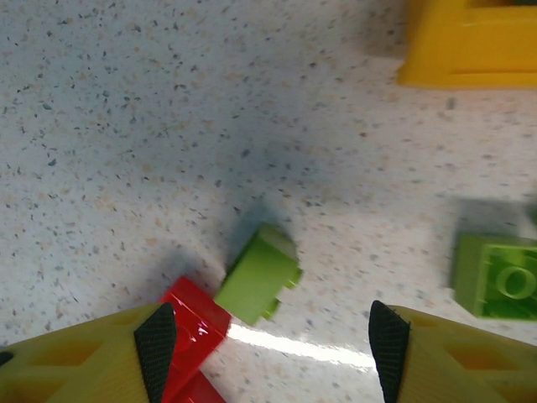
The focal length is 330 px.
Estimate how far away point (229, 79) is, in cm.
14.7
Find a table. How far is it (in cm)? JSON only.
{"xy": [127, 126], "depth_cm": 15.0}
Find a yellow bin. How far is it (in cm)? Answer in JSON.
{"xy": [470, 50], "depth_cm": 10.5}
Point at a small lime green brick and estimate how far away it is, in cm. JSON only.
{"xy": [258, 275], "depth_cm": 12.4}
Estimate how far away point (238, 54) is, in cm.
14.5
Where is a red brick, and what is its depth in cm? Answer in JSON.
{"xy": [190, 322], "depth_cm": 13.5}
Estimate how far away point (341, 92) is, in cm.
14.6
